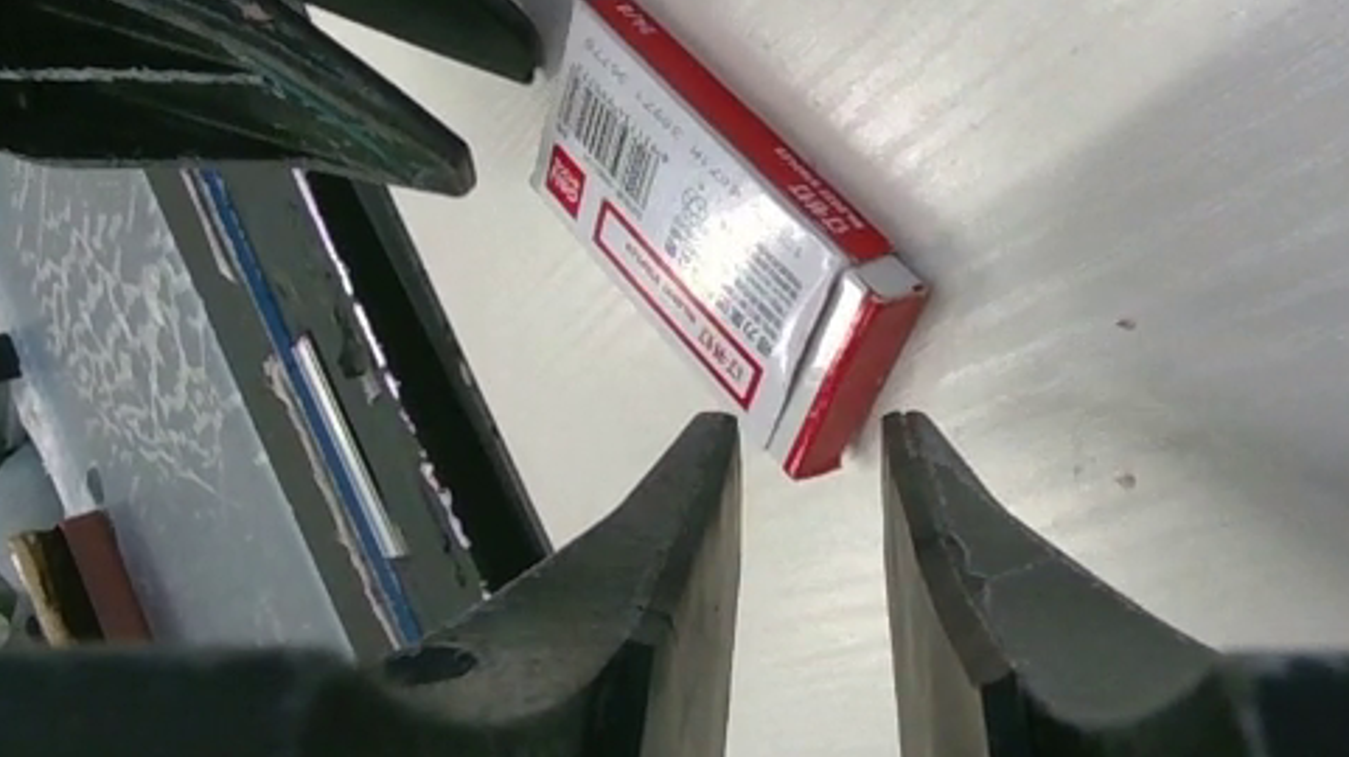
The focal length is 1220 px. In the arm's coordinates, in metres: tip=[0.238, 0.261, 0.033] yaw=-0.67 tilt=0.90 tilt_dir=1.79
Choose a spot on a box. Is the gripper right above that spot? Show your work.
Box: pixel (733, 242)
Going straight down, the gripper lands at: (951, 363)
Offset right in the image ≈ -0.033 m
Offset up in the image ≈ 0.012 m
Image right, in the arm's axes = (cos(yaw), sin(yaw)) = (cos(-0.67), sin(-0.67)) = (0.784, -0.621)
Image up, in the arm's axes = (-sin(yaw), cos(yaw)) = (0.621, 0.784)
Move = offset right × image right + offset up × image up = -0.033 × (0.784, -0.621) + 0.012 × (0.621, 0.784) = (-0.018, 0.030) m
Target = tip + move = (0.238, 0.261) + (-0.018, 0.030) = (0.220, 0.291) m
Distance to move = √((-0.018)² + 0.030²) = 0.035 m
Lined up (within 0.02 m)? 0.035 ≥ 0.02, so no
